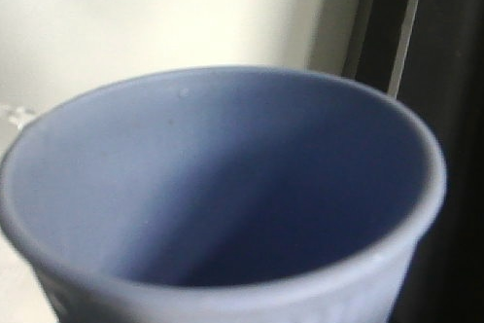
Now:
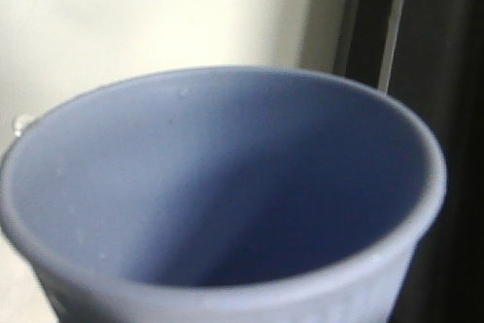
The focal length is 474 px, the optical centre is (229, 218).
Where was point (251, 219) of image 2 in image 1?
[262, 217]
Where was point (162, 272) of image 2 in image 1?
[169, 264]
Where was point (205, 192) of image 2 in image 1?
[219, 186]
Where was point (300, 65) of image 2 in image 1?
[309, 68]
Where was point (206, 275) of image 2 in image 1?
[212, 270]
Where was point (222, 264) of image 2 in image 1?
[228, 260]
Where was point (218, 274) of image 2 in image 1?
[223, 270]
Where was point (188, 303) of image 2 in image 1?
moved
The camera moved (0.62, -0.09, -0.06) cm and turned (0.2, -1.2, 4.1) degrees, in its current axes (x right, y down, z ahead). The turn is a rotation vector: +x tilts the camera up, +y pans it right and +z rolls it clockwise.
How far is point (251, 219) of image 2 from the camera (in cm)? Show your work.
Same point in image 1: (262, 217)
Lens distortion: small
Without the rotation = (262, 217) rotated by (-0.2, 1.2, -4.1) degrees = (272, 216)
Shift in x = 272 − 251 = 21 px
Pixels from centre = 272 − 229 = 43 px
Depth = (focal length × move right − pixels from centre × move ahead) / shift = (474 × 0.62 − 43 × (-0.06)) / 21 = (293.88 − (-2.58)) / 21 = 296.46 / 21 = 14.1 cm
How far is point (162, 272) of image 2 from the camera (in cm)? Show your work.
Same point in image 1: (169, 264)
Lens distortion: small
Without the rotation = (169, 264) rotated by (-0.2, 1.2, -4.1) degrees = (183, 269)
Shift in x = 183 − 162 = 21 px
Pixels from centre = 183 − 229 = -46 px
Depth = (focal length × move right − pixels from centre × move ahead) / shift = (474 × 0.62 − (-46) × (-0.06)) / 21 = (293.88 − 2.76) / 21 = 291.12 / 21 = 13.9 cm
